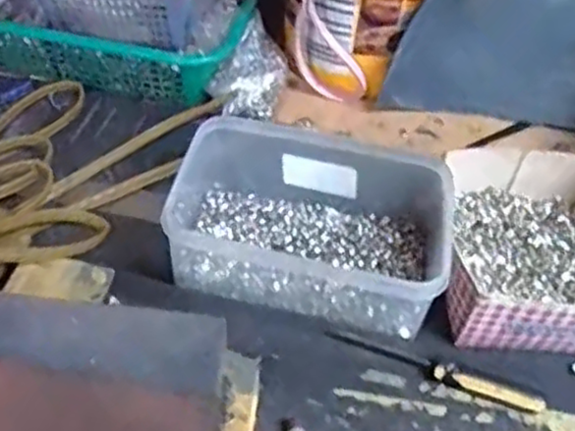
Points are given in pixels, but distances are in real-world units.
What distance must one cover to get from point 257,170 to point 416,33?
0.200 metres

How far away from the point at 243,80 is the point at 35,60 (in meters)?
0.218

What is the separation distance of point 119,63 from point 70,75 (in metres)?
0.065

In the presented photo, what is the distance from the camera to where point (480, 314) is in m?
0.492

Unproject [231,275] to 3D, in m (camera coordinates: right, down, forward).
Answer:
(-0.042, 0.044, 0.528)

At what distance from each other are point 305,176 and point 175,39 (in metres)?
0.177

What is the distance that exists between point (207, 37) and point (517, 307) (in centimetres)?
36.4

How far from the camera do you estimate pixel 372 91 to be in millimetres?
703

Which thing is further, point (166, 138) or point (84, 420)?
point (166, 138)

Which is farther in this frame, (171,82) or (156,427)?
(171,82)

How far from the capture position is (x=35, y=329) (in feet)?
1.273

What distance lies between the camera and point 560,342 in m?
0.516

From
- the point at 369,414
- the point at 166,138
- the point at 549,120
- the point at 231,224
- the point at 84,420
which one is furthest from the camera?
the point at 549,120

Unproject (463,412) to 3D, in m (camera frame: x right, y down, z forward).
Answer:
(0.107, 0.121, 0.468)

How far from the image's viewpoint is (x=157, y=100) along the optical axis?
68.6 centimetres

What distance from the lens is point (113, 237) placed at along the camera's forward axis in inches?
21.92

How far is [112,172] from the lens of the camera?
601mm

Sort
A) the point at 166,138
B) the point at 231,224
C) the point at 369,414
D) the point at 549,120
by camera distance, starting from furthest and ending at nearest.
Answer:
the point at 549,120 > the point at 166,138 > the point at 231,224 > the point at 369,414

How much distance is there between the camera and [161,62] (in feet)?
2.101

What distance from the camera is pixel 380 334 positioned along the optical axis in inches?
19.92

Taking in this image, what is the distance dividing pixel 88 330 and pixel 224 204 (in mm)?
211

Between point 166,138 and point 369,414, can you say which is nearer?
point 369,414

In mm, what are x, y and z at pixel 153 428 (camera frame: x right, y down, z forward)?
(-65, 103, 345)
